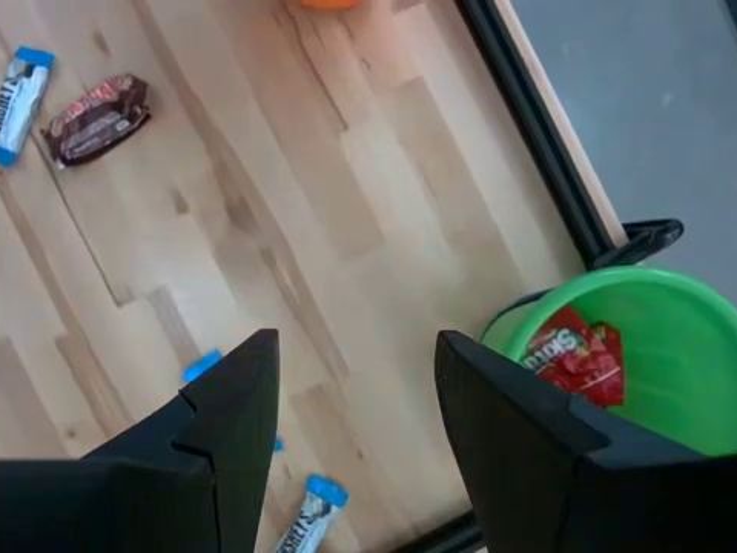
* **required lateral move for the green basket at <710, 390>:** right
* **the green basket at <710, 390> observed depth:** 312 millimetres
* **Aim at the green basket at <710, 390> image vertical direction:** down
